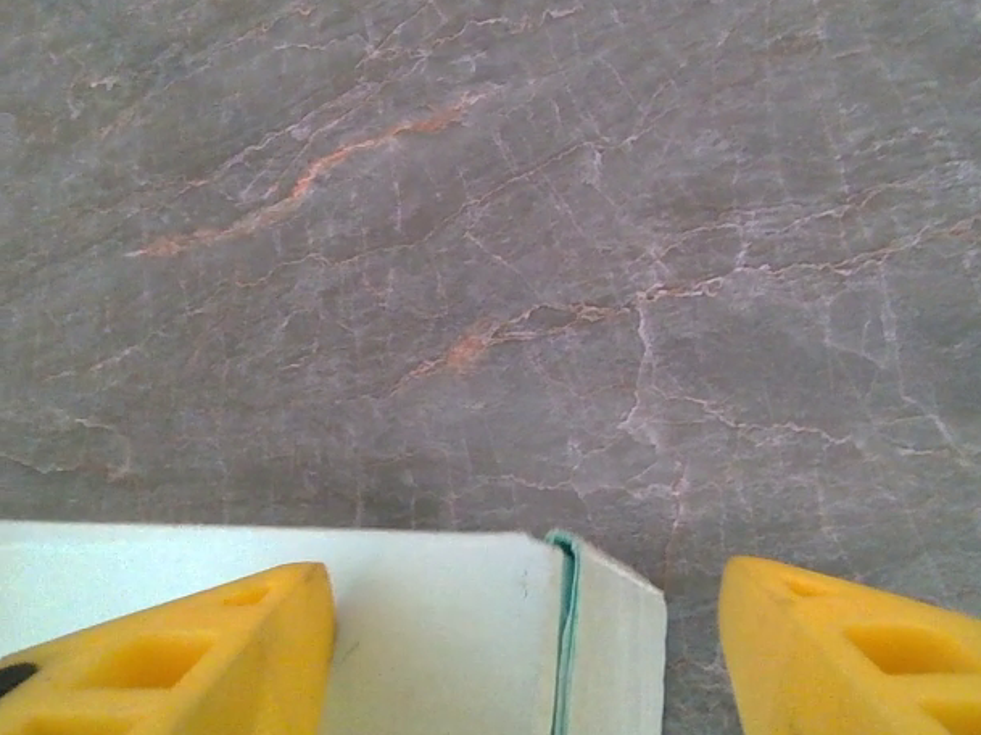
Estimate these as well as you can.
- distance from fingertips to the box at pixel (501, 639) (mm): 8
